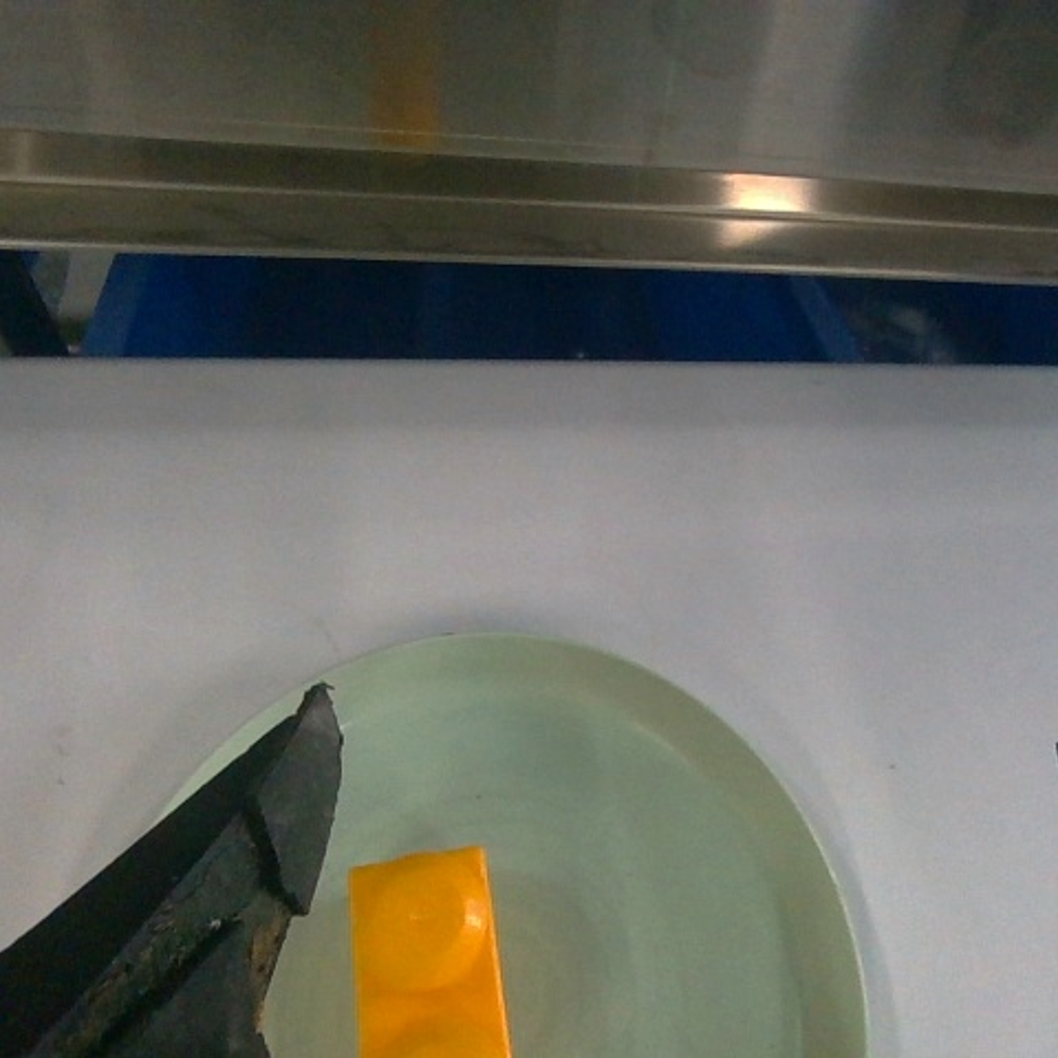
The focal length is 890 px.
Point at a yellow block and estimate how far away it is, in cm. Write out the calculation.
Location: (426, 959)
Edge pixels: (354, 962), (499, 951)
Apparent size = sqrt((499 - 354)^2 + (962 - 951)^2) = 145 px
Physical size ≈ 2.8 cm
Depth = focal length * physical size / apparent size = 890 * 2.8 / 145 = 17.2 cm
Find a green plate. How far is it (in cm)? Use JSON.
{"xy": [622, 838], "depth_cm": 24.3}
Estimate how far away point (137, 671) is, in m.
0.246
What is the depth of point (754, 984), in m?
0.230
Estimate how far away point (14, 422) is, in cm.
27.9
